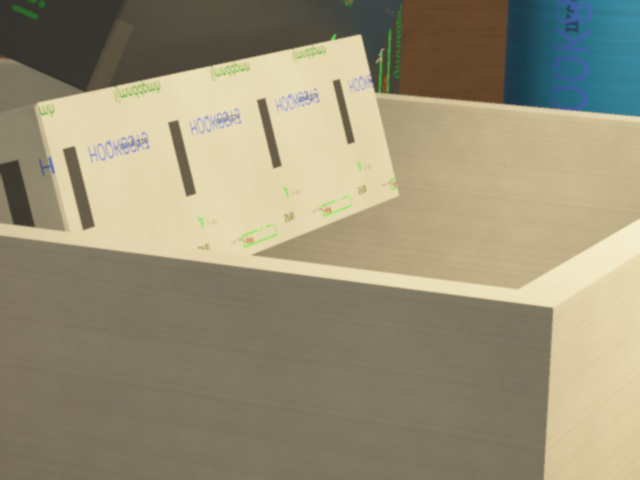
closest to lens, the surface at (x=319, y=109) or the surface at (x=247, y=476) - The surface at (x=247, y=476).
further back: the surface at (x=552, y=349) or the surface at (x=425, y=189) - The surface at (x=425, y=189).
the surface at (x=213, y=183) camera depth - 0.615 metres.
the surface at (x=388, y=78) depth - 0.895 metres.
estimated depth of the surface at (x=328, y=163) - 0.686 metres.
dist the surface at (x=319, y=109) to the surface at (x=328, y=163) - 0.018 metres.
